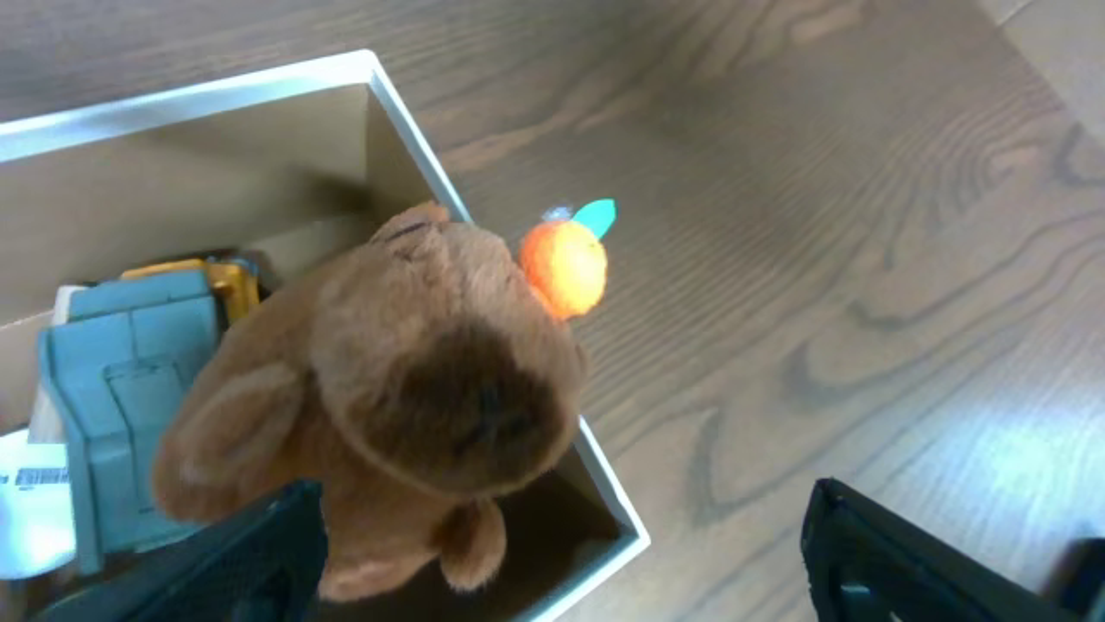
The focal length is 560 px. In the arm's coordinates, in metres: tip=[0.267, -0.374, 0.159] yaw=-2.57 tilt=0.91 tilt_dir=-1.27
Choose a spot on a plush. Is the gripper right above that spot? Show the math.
Plush: at (389, 387)
Going straight down, the gripper lands at: (477, 525)
Offset right in the picture ≈ -0.029 m
Offset up in the picture ≈ 0.023 m
Picture right, in the arm's axes = (cos(yaw), sin(yaw)) = (cos(-2.57), sin(-2.57)) = (-0.841, -0.541)
Picture up, in the arm's axes = (-sin(yaw), cos(yaw)) = (0.541, -0.841)
Move = offset right × picture right + offset up × picture up = -0.029 × (-0.841, -0.541) + 0.023 × (0.541, -0.841) = (0.037, -0.004) m
Goal = tip + move = (0.267, -0.374) + (0.037, -0.004) = (0.304, -0.378) m
Length of the move = √(0.037² + (-0.004)²) = 0.037 m
Lined up (within 0.02 m)? 0.037 ≥ 0.02, so no
